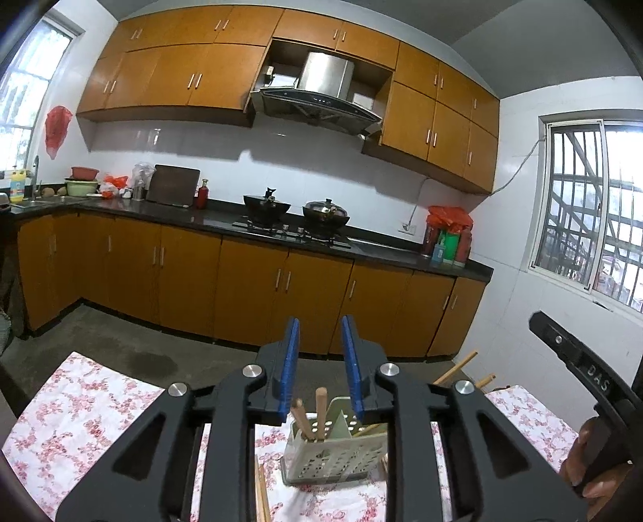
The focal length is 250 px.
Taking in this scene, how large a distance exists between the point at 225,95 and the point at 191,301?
4.305 feet

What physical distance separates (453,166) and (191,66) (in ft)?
6.71

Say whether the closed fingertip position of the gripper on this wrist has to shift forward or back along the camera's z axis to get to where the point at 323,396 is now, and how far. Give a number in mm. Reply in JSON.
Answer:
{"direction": "forward", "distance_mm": 20}

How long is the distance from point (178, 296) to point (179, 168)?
995 mm

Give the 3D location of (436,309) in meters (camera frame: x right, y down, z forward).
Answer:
(0.831, 0.349, 1.627)

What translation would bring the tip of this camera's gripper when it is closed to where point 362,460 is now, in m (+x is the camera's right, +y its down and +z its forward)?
(0.055, 0.226, 0.113)

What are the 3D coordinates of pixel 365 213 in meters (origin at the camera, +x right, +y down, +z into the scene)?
(0.366, -0.381, 1.965)

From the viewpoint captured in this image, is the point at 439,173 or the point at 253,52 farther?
the point at 439,173

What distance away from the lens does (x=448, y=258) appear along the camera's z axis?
1.93 meters

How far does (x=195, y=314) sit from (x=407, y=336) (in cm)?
143.6

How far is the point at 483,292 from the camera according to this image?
1697mm

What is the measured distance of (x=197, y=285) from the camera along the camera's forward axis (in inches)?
51.95

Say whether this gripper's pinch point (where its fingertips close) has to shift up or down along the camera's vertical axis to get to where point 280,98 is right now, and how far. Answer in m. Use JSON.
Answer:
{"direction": "up", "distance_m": 1.035}

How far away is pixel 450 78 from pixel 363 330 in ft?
6.92

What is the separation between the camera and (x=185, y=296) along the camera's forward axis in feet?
4.34

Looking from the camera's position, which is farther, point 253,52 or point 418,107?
point 418,107

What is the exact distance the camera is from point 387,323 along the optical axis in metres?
1.58

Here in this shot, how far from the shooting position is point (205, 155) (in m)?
1.65

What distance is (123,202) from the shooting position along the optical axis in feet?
4.33

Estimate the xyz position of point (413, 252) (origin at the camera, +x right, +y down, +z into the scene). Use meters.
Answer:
(0.798, -0.070, 2.030)

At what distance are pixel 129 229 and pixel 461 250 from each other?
248.3cm

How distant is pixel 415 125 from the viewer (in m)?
1.49

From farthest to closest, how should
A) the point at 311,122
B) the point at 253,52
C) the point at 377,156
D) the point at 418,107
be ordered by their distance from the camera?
1. the point at 377,156
2. the point at 311,122
3. the point at 418,107
4. the point at 253,52

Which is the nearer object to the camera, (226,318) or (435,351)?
(226,318)

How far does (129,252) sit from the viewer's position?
3.897 feet

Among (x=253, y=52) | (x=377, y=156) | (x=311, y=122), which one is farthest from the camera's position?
(x=377, y=156)

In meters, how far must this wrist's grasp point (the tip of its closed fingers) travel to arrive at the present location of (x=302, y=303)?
1.34
